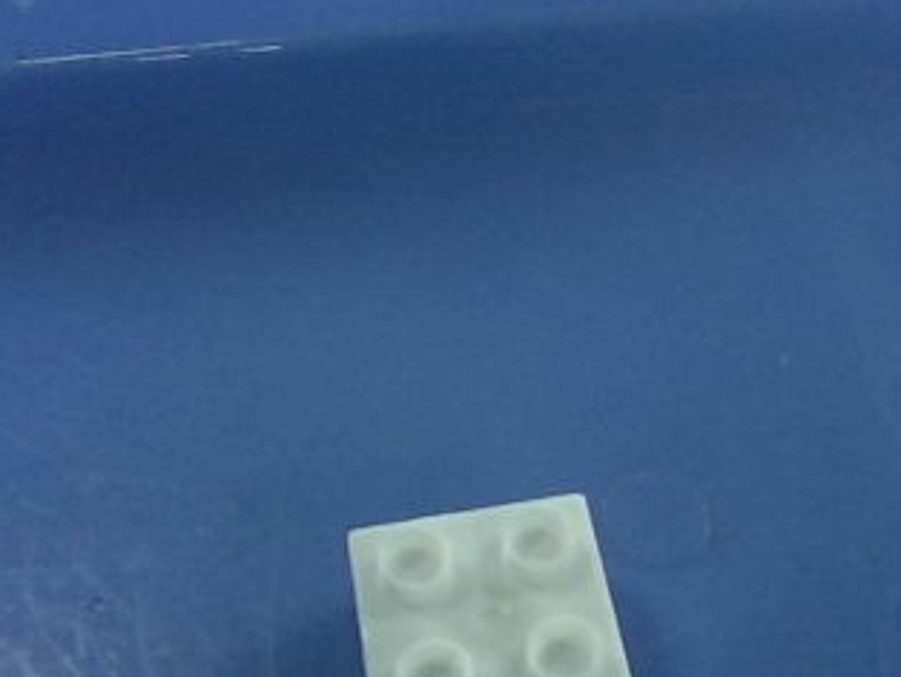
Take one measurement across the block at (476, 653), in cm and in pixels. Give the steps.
Physical size ≈ 3.2 cm
Endpoints: (369, 671), (618, 630)
Apparent size = √((618 - 369)² + (671 - 630)²) = 252 px
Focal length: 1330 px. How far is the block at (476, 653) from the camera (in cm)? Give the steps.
Distance = focal length · physical size / apparent size = 1330 · 3.2 / 252 = 16.9 cm
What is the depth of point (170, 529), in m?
0.196
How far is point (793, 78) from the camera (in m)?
0.258
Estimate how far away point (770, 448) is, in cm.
20.8
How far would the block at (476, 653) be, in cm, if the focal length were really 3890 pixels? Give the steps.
Distance = focal length · physical size / apparent size = 3890 · 3.2 / 252 = 49.4 cm
